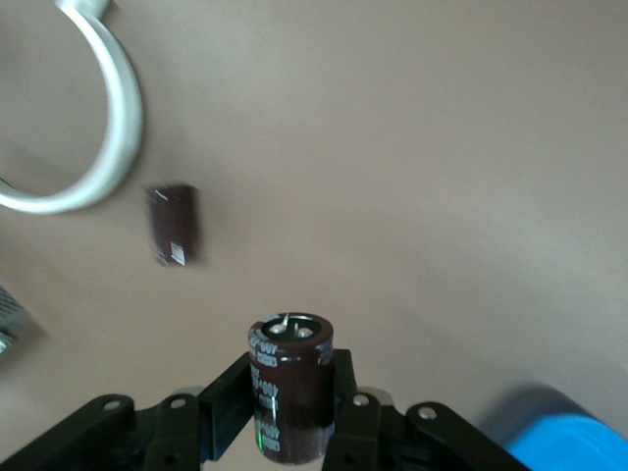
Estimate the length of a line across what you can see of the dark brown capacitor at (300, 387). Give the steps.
Physical size: about 2.8 cm
Endpoints: (253, 390), (334, 386)
Size in the image = sqrt((334 - 253)^2 + (390 - 386)^2) = 81 px
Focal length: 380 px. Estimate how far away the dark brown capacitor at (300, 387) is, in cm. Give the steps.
Distance from the camera = focal length * physical size / size in the image = 380 * 2.8 / 81 = 13.1 cm
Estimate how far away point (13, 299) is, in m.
0.34
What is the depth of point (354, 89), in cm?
27.7
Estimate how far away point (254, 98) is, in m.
0.28
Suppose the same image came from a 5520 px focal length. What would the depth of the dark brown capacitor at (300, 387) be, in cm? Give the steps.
Distance from the camera = focal length * physical size / size in the image = 5520 * 2.8 / 81 = 190.8 cm
